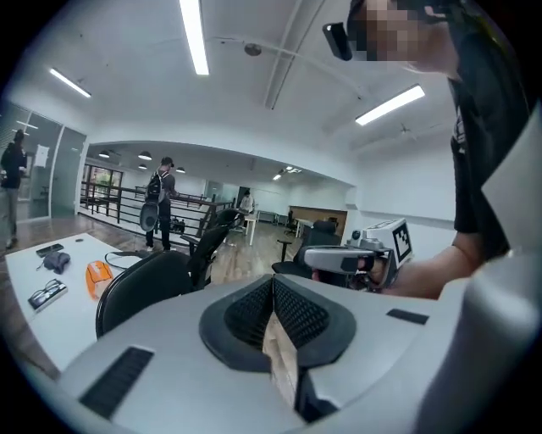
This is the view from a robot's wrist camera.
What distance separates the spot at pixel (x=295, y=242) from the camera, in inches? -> Its depth is about 180 in.
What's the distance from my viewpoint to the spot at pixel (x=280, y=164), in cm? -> Looks like 281 cm.
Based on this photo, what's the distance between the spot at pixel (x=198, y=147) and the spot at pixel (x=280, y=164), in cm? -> The distance is about 186 cm.
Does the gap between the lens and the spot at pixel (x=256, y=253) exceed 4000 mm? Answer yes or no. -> no
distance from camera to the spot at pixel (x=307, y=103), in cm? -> It's about 218 cm away.
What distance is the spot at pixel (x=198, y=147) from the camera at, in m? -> About 2.38 m.
